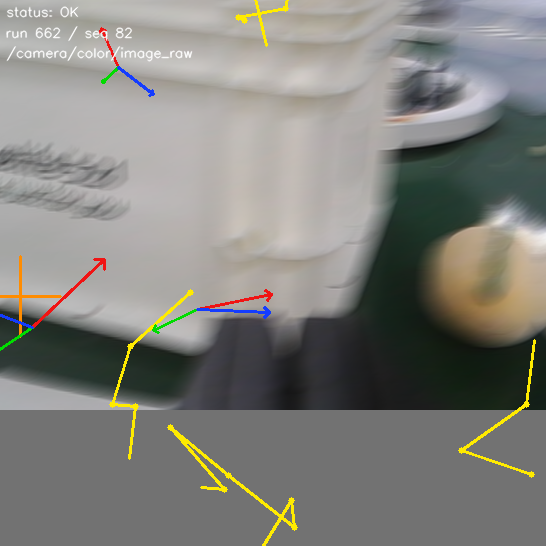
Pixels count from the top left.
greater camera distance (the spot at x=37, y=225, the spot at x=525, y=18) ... The spot at x=525, y=18.
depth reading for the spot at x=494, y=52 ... 1087 mm.
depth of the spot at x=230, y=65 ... 298 mm.
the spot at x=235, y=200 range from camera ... 328 mm.
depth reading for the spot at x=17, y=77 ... 338 mm.
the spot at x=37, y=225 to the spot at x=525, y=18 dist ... 902 mm.
